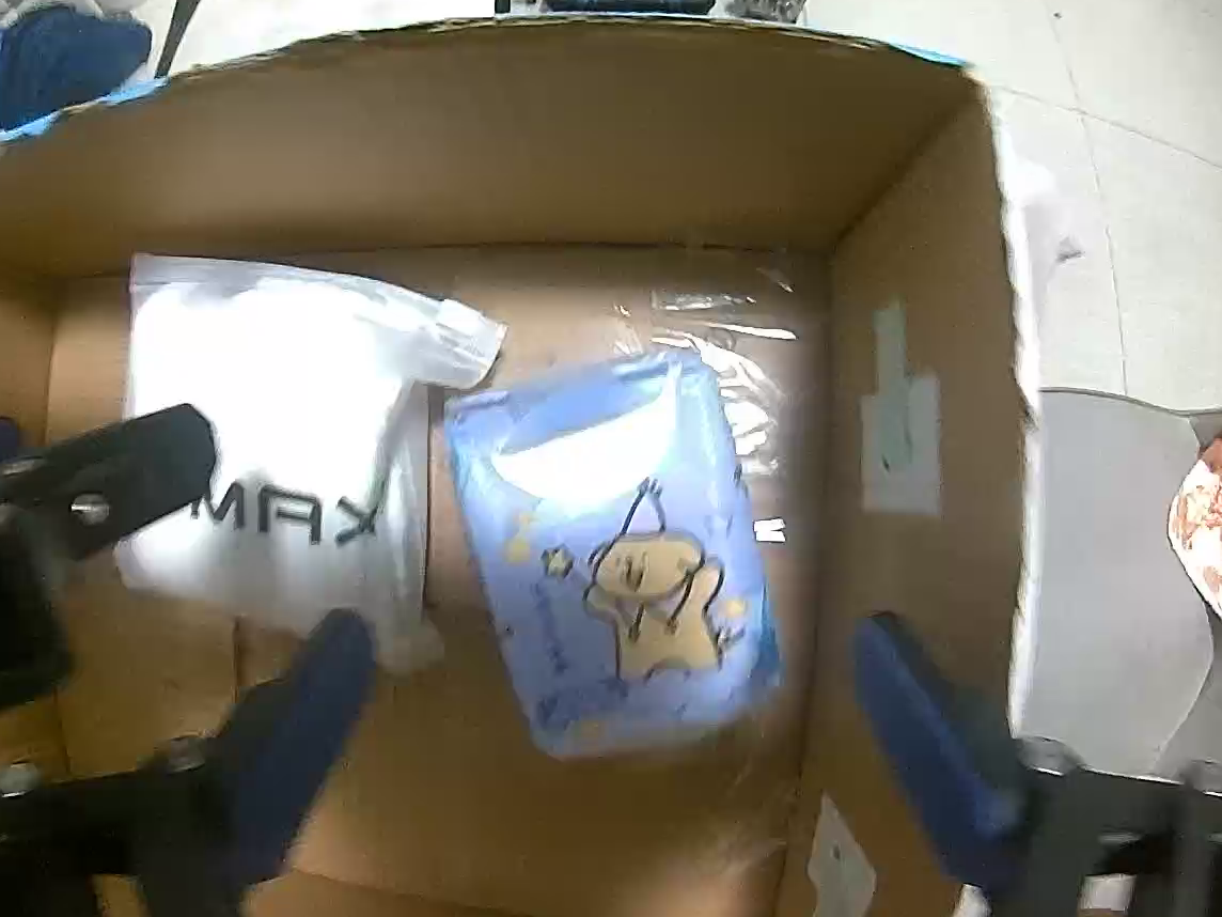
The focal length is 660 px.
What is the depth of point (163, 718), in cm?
20.5
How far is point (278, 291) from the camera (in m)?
0.169
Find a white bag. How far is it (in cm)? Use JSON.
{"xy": [303, 370], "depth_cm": 15.7}
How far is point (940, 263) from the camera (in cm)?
11.7
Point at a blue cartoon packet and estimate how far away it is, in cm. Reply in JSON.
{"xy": [606, 510], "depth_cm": 16.6}
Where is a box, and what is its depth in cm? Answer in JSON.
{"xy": [487, 915], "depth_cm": 19.1}
